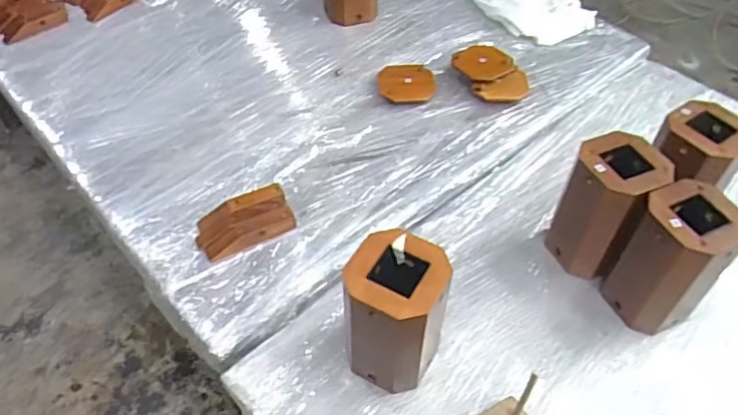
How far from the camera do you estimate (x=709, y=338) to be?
986mm

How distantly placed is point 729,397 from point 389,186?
64.3 centimetres

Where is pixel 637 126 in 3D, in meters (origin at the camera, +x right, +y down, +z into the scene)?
(0.467, -0.140, 1.035)

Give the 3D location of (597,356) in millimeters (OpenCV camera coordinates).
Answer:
(279, 182, 726)

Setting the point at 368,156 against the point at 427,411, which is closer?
the point at 427,411

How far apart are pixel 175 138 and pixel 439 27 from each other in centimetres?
59.0

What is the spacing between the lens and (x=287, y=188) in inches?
34.86

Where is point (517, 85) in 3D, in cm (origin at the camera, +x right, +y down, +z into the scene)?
(26.3, -21.5, 105.1)

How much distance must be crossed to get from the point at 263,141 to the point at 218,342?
363 mm

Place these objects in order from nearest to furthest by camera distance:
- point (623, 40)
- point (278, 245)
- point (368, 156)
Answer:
point (278, 245)
point (368, 156)
point (623, 40)

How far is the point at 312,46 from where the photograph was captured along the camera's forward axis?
1.152m

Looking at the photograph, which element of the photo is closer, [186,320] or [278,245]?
[186,320]

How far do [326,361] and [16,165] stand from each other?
1.856m

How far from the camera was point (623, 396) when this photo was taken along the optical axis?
0.699 meters

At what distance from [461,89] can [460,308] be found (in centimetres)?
44.5

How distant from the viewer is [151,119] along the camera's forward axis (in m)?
1.018

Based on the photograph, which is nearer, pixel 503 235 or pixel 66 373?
pixel 503 235

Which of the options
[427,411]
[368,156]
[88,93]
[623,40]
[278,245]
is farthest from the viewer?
[623,40]

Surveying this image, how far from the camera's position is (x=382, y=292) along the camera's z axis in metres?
0.585

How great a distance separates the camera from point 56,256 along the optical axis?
6.010 feet

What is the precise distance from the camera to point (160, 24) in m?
1.223

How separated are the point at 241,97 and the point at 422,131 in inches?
12.64

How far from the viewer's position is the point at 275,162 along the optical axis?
36.77 inches
